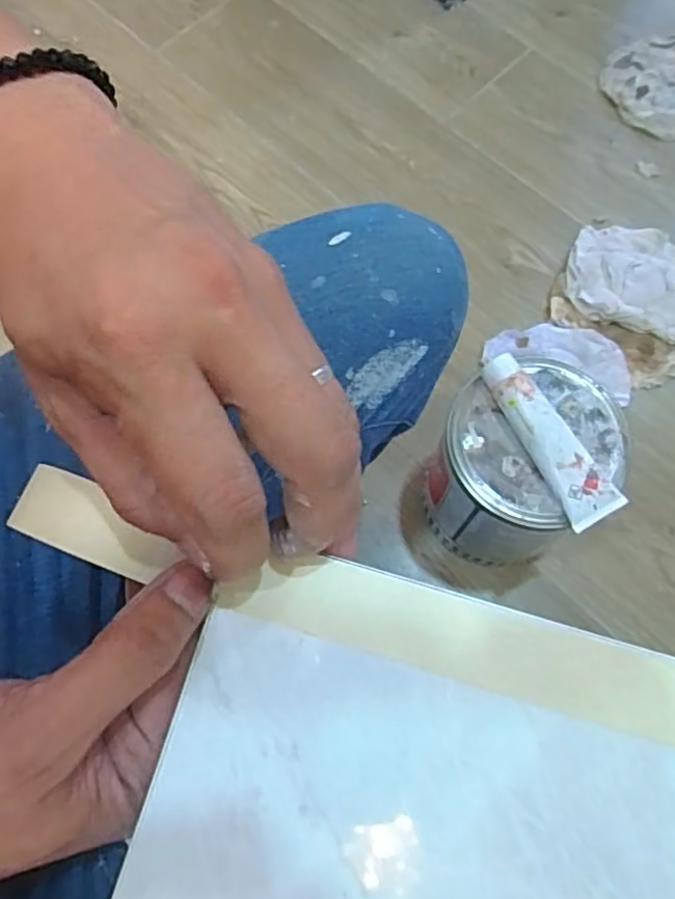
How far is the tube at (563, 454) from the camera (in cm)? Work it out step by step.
Opposite edges: (500, 354), (603, 519)
True size ~ 16.7 cm
Apparent size = sqrt((603 - 500)**2 + (519 - 354)**2) = 195 px
Focal length ~ 670 px
Depth = focal length * true size / apparent size = 670 * 16.7 / 195 = 57.4 cm
